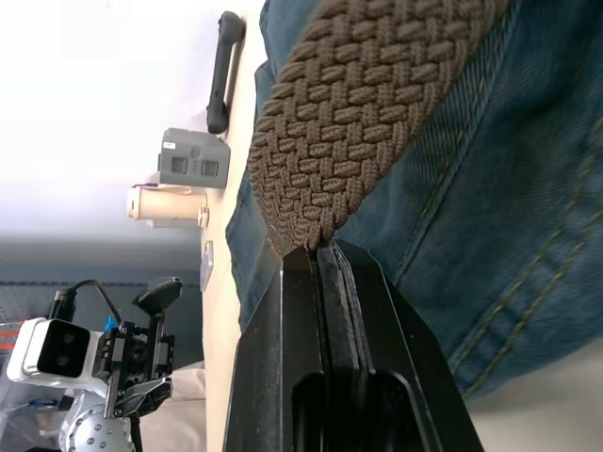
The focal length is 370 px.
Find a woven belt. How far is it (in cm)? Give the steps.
Pixel: (378, 122)
Edges: (294, 48), (415, 134)
Apparent span = √((415 − 294)² + (134 − 48)²) = 148 px
Actual span ≈ 3.1 cm
Depth = focal length × actual span ÷ apparent span = 370 × 3.1 ÷ 148 = 7.8 cm
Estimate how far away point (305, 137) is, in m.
0.080
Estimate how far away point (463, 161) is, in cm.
13.0
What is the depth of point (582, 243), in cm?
9.9
